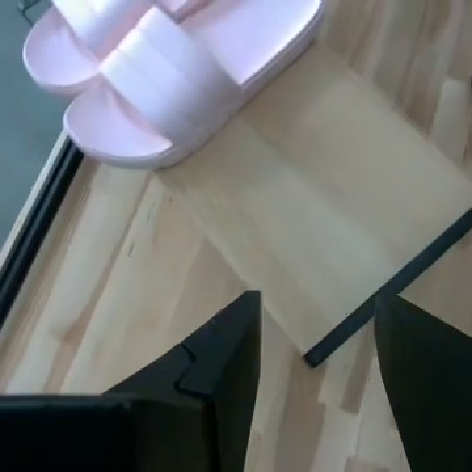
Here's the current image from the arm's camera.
For the jaws to reach the pink slide at (186, 70), they need to travel 9 cm left, 7 cm up and 25 cm forward.
